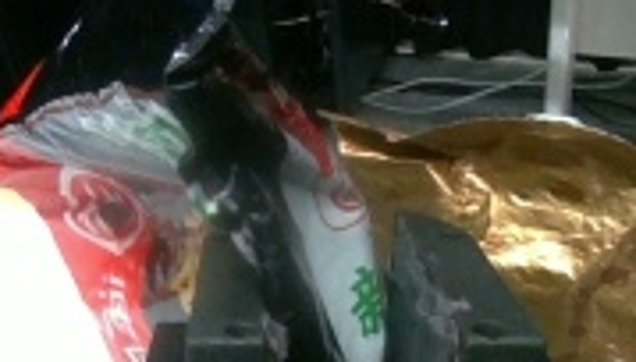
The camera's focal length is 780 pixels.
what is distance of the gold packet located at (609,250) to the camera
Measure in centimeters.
15.6 centimeters
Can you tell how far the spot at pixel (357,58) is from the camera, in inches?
72.7 inches
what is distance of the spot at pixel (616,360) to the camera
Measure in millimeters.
154 millimeters
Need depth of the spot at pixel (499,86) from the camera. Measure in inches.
81.2 inches
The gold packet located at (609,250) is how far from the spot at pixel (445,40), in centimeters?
214.3 centimeters
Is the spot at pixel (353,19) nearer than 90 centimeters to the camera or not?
No
